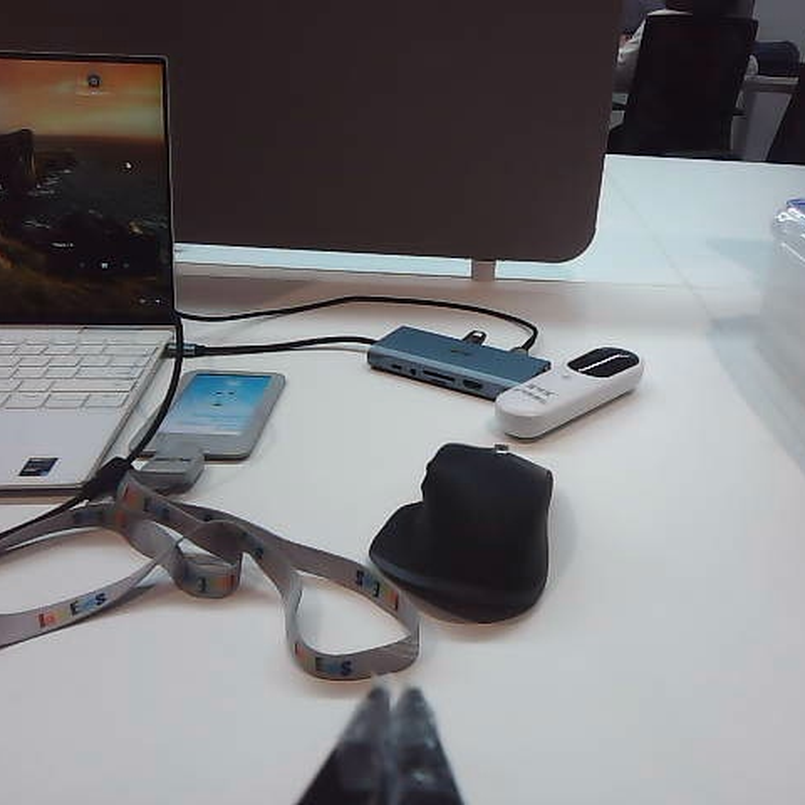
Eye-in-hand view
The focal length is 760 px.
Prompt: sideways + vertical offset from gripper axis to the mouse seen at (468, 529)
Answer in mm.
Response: 8 mm to the right, then 140 mm down.

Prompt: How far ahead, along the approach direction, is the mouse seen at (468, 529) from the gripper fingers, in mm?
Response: Roughly 192 mm.

